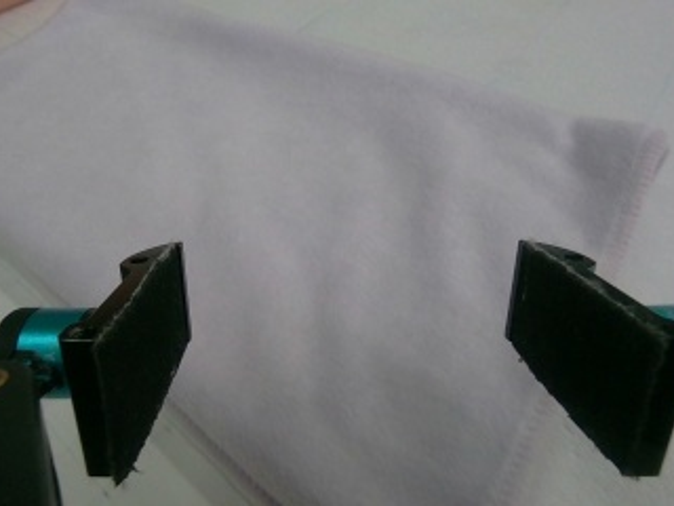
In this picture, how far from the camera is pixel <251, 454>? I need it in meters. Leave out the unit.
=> 0.133
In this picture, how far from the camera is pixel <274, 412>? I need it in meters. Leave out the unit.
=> 0.141
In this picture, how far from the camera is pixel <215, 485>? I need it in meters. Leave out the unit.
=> 0.128
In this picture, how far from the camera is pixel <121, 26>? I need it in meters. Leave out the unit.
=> 0.329
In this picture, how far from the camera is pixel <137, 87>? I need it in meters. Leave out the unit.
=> 0.270
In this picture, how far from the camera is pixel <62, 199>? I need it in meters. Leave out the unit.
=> 0.208
